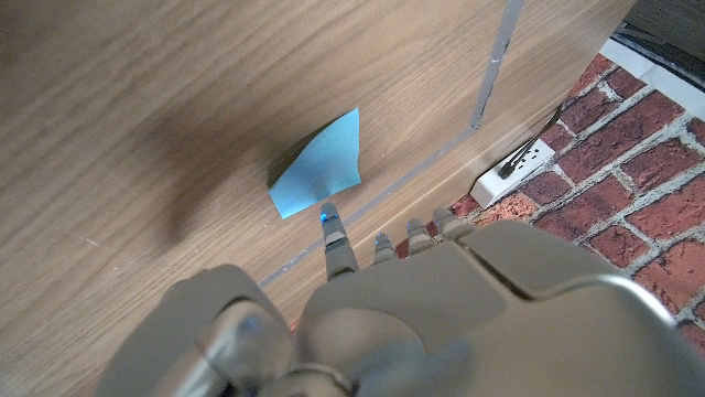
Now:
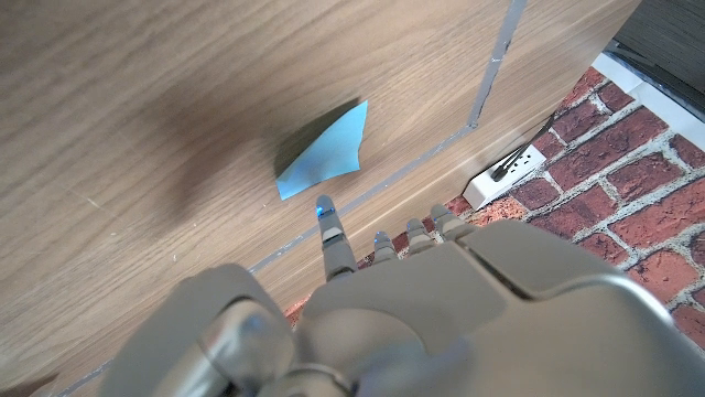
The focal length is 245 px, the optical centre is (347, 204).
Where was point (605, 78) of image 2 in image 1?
[613, 64]
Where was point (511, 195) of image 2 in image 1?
[521, 191]
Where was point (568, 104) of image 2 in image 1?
[576, 93]
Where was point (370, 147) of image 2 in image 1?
[370, 159]
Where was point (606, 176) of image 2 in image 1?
[620, 166]
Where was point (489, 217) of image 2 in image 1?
[498, 215]
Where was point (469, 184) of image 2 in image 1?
[476, 183]
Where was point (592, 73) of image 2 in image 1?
[599, 59]
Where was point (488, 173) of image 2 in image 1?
[495, 171]
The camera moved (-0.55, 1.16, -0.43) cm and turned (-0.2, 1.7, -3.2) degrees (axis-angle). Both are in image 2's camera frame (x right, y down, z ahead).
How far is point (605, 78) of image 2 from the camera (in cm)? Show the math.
Same point in image 1: (613, 64)
Lens distortion: small, but non-square pixels can throw off triangulation
Estimated depth ≈ 53.5 cm
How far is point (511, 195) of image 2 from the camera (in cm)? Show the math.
Same point in image 1: (521, 191)
Lens distortion: small
With the camera's turn undone = (521, 191) rotated by (0.2, -1.7, 3.2) degrees = (511, 200)
Shift in y = 200 − 195 = 5 px, too small to triangulate
Estimated depth ≈ 56.9 cm
